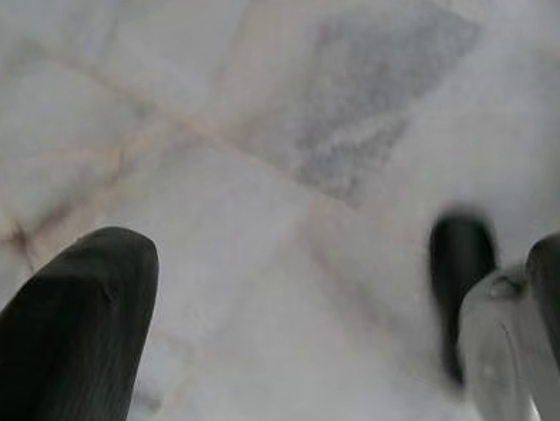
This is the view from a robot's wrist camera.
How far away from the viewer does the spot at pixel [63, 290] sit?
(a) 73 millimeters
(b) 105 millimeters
(a)
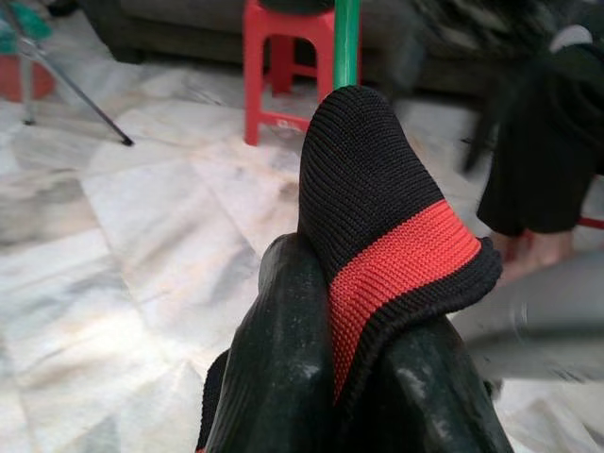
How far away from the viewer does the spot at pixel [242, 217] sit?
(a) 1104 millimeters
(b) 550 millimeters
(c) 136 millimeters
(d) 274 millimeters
(a)
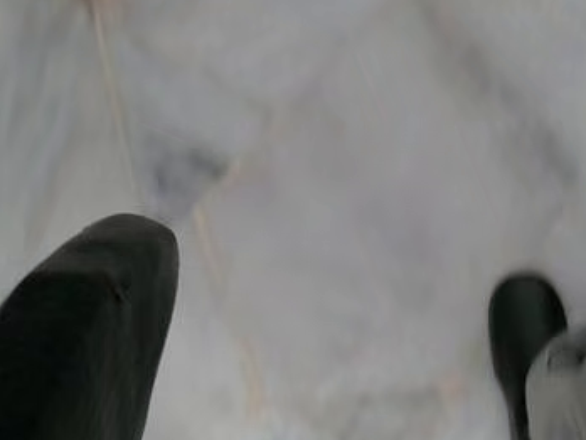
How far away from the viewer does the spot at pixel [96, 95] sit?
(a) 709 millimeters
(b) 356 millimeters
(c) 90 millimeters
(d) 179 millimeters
(a)
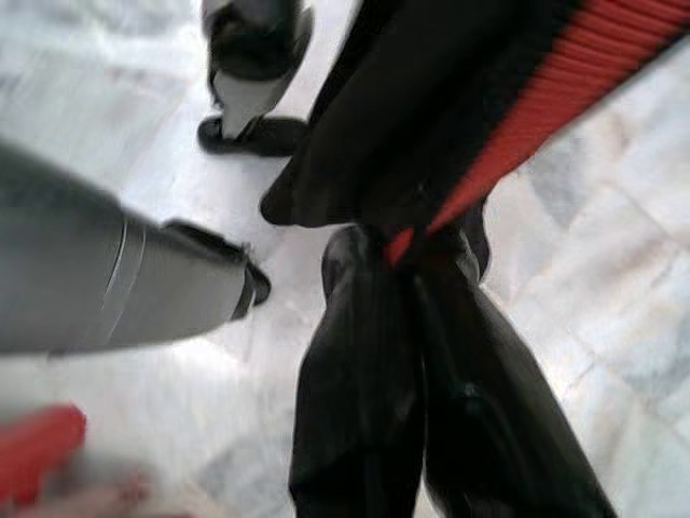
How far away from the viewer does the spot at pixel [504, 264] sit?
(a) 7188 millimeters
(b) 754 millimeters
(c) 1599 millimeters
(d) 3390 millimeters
(b)
